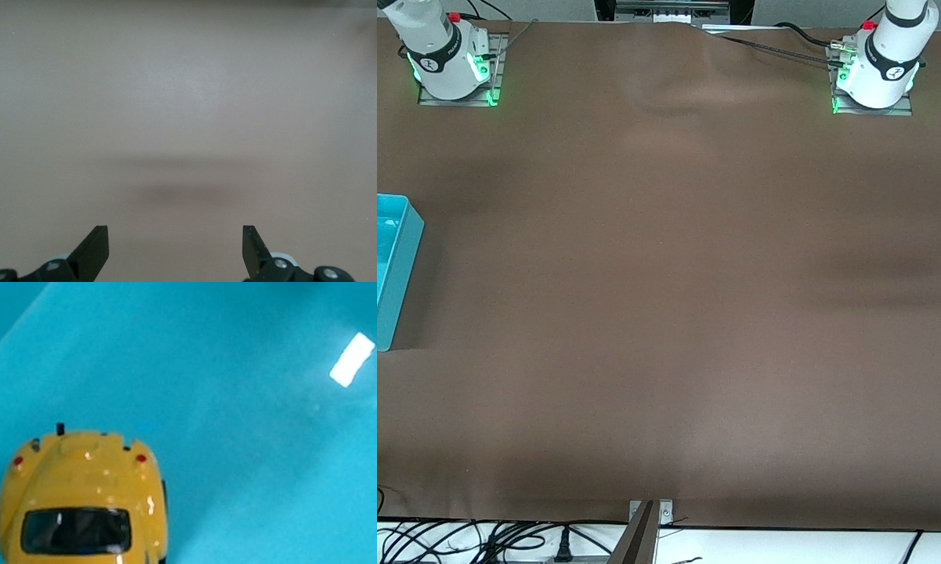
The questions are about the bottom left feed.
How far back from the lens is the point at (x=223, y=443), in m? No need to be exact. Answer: Roughly 0.19 meters.
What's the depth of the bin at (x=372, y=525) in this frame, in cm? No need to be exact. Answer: The camera is 19 centimeters from the bin at (x=372, y=525).
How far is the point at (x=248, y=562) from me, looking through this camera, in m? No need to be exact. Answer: Around 0.19 meters.
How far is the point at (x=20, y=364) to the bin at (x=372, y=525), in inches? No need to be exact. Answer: I'd say 5 inches.
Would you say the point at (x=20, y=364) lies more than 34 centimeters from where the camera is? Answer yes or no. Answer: No
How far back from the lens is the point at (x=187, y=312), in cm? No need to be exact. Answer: It's 19 centimeters away.
